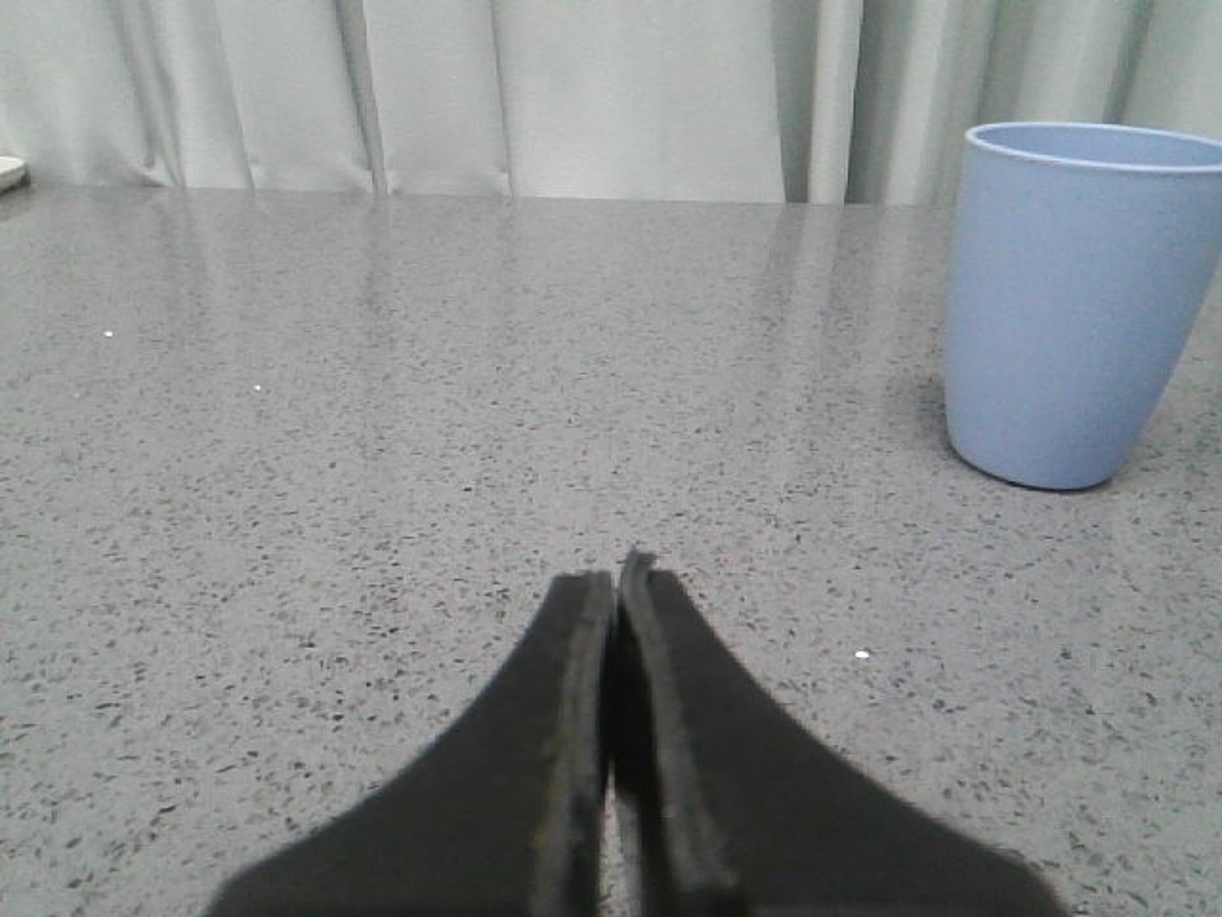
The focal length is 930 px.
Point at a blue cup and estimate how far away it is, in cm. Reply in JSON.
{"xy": [1089, 224], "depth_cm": 25.6}
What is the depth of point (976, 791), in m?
0.193
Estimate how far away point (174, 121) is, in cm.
66.2
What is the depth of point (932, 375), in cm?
39.0
